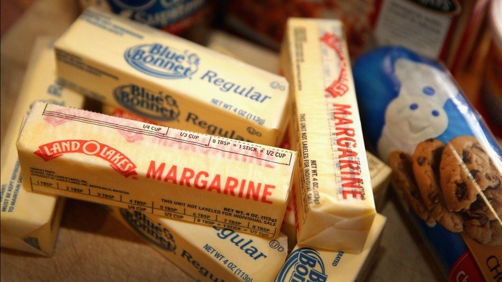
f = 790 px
**Actual length of the land o lakes margarine stick at (156, 168), please. Measure in centimeters. Don't use digits.**
Twelve centimetres.

**Width of the land o lakes margarine stick at (156, 168) greater than 9 centimetres? Answer yes or no.**
No.

**For this image, determine the depth of the land o lakes margarine stick at (156, 168). Measure in centimeters. Don't use digits.**
Thirty-three centimetres.

